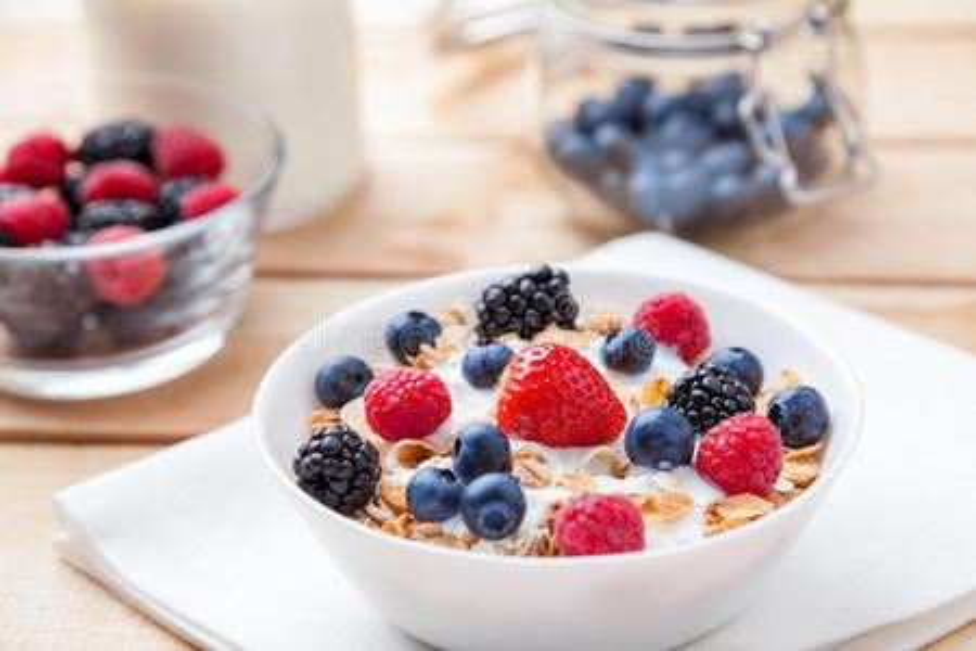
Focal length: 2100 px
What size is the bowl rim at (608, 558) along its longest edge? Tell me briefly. It's about 13.2 cm long.
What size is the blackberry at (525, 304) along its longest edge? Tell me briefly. It's about 2.4 cm long.
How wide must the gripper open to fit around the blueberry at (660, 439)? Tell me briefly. Somewhere near 1.5 cm.
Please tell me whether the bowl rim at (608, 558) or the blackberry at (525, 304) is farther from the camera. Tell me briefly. That's the blackberry.
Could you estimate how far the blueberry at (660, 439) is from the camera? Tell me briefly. About 46.8 cm.
